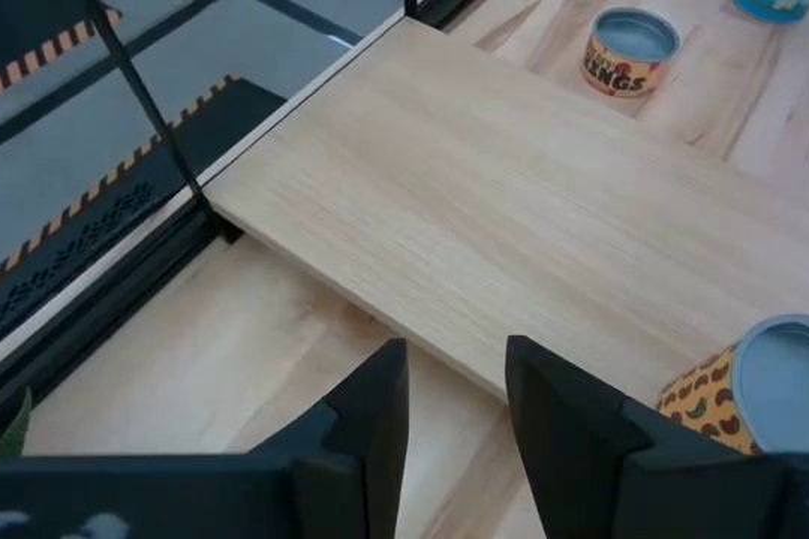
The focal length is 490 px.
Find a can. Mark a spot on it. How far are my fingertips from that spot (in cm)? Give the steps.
Where the fingertips would meet: at (457, 359), depth ≈ 11.0 cm
Can: at (635, 39), depth ≈ 37.1 cm
Forward = object depth - fingertip depth = 37.1 - 11.0 = 26.1 cm
Right of the fingertips ≈ 16.3 cm
Down from the fingertips ≈ -20.0 cm
Total distance = √(forward² + right² + down²) = √(26.1² + 16.3² + (-20.0)²) = 36.7 cm
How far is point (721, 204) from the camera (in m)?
0.27
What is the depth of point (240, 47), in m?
1.70
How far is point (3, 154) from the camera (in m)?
1.45
